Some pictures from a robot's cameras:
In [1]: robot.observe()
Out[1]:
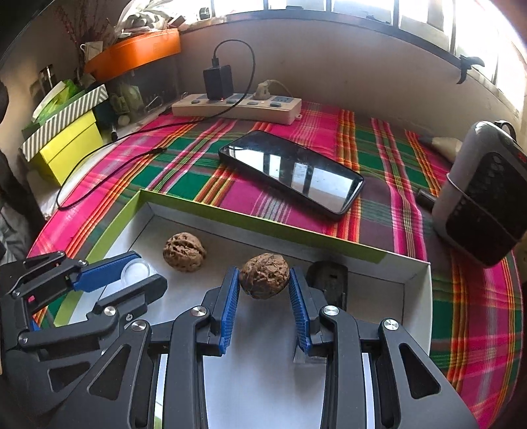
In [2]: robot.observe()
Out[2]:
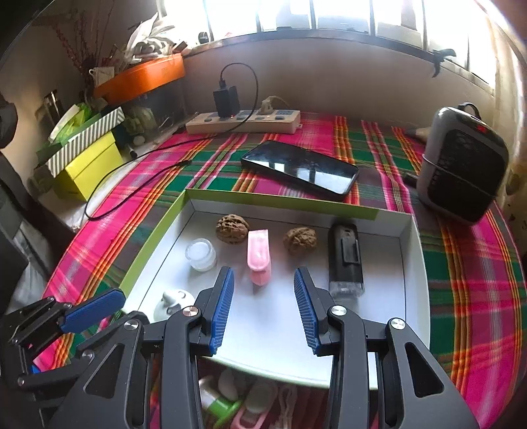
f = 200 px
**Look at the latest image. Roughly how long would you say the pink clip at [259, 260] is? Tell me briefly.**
Estimated 5.0 cm.

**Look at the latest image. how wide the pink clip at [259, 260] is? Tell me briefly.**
Probably around 1.8 cm.

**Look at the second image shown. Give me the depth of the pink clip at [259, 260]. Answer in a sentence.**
Its depth is about 15.5 cm.

